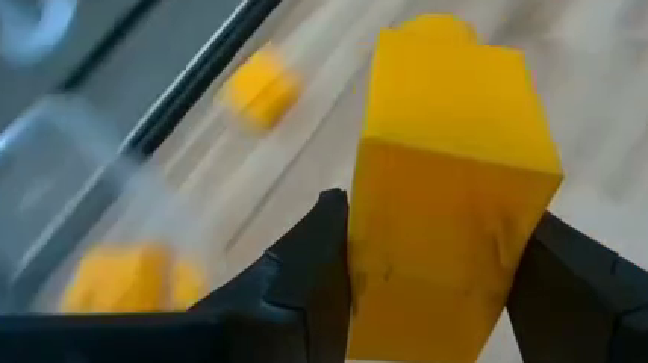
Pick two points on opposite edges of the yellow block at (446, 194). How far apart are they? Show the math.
Actual size ≈ 3.1 cm
Opposite edges: (354, 180), (544, 210)
Size in pixels = √((544 - 354)² + (210 - 180)²) = 192 px
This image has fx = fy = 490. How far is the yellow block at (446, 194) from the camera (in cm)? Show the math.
Distance = focal length × actual size / size in pixels = 490 × 3.1 / 192 = 7.9 cm
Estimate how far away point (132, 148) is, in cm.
50.7
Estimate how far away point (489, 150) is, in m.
0.076
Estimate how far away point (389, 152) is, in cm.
7.5
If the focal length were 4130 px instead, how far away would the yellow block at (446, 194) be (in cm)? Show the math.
Distance = focal length × actual size / size in pixels = 4130 × 3.1 / 192 = 66.7 cm
